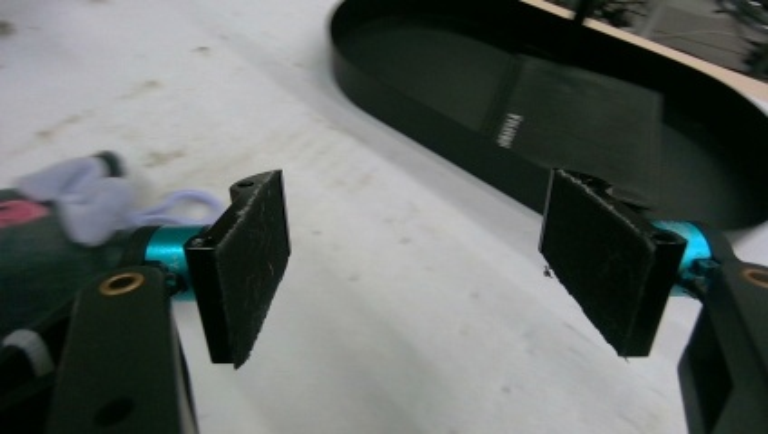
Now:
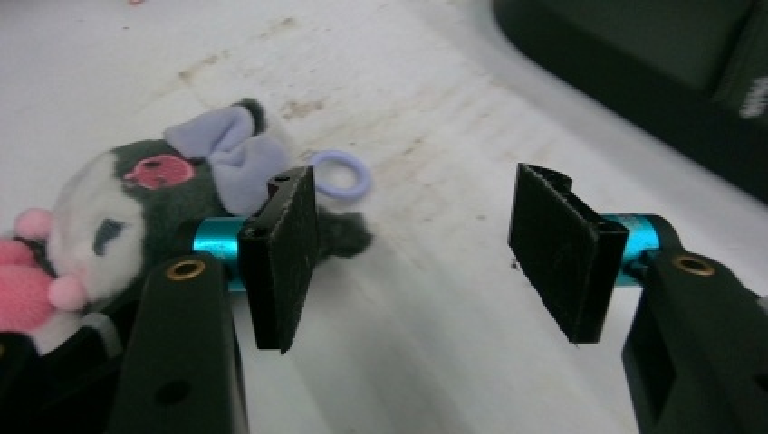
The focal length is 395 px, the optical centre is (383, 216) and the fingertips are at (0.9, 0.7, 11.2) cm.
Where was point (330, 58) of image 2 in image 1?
[191, 114]
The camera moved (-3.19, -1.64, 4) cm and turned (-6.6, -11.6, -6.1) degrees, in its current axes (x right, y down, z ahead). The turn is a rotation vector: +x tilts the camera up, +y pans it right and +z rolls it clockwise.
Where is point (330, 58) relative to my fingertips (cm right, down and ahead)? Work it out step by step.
In image 1: (191, 114)
Lens distortion: small
With the camera's turn undone = (191, 114) rotated by (6.6, 11.6, 6.1) degrees = (290, 58)
Parallax in x = 290 - 330 = -40 px
Pixels from centre = 290 - 383 = -93 px
Depth = (focal length * move right - pixels from centre * move ahead) / parallax = (395 * (-3.19) - (-93) * 4) / (-40) = (-1260.05 - (-372)) / (-40) = -888.05 / (-40) = 22.2 cm
Right of the camera = (x - centre x) * depth / focal length = (330 - 383) * 22.2 / 395 = -3.0 cm
Down from the camera = (y - centre y) * depth / focal length = (58 - 216) * 22.2 / 395 = -8.9 cm
Offset = (right, down, depth) - fingertips = (-3.0, -8.9, 22.2) - (0.9, 0.7, 11.2) = (-3.9, -9.6, 11.0) cm
Would closing now pinch that exact spot? no
